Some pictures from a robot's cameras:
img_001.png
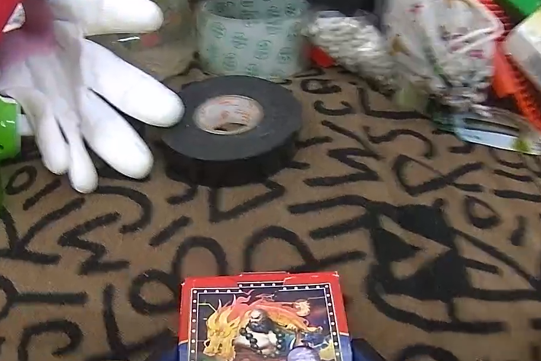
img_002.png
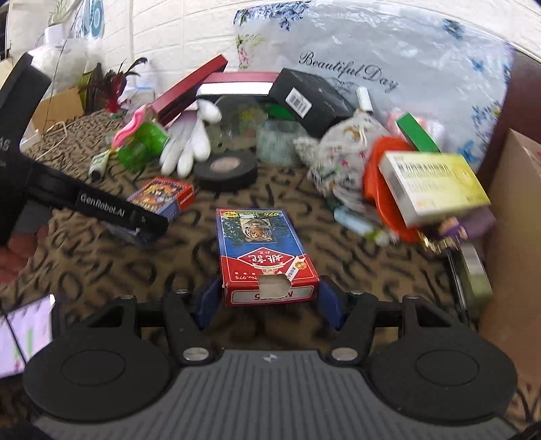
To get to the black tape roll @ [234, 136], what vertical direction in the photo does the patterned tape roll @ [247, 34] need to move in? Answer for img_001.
Down.
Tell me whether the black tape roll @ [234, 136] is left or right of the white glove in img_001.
Right.
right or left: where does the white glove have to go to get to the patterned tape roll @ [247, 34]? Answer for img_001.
Right.
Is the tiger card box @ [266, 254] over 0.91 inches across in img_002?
Yes.
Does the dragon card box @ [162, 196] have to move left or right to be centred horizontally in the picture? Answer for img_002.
Right.
